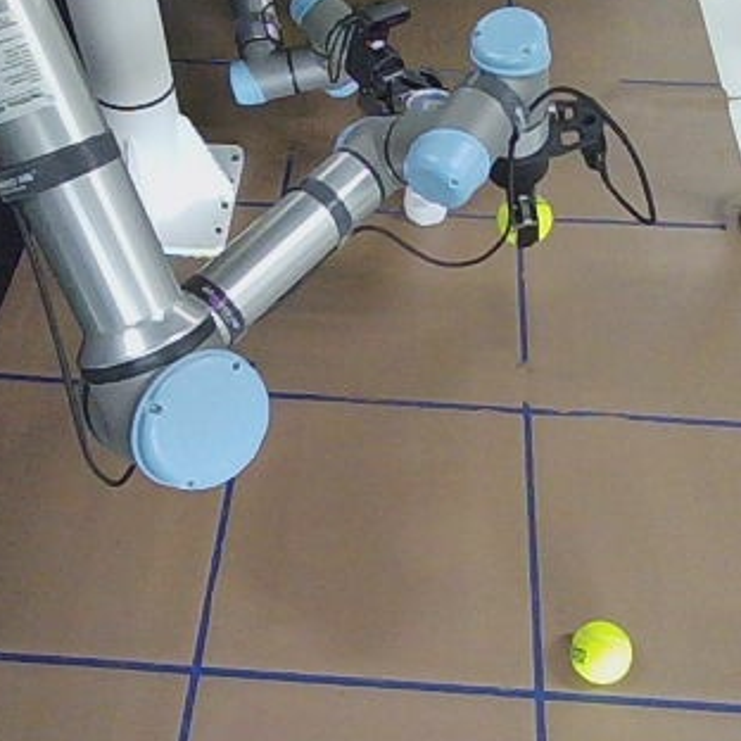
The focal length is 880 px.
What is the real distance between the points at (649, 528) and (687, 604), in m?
0.108
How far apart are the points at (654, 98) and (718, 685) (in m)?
1.124
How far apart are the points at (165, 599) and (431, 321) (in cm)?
56.9
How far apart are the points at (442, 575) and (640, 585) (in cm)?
24.4
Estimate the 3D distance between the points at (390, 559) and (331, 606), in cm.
9.8
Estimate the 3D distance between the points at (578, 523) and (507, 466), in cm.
12.2
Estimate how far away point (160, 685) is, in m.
1.014
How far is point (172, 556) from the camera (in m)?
1.108
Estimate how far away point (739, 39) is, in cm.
195.5
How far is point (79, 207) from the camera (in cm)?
64.0
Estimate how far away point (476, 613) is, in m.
1.065
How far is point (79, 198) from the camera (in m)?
0.640
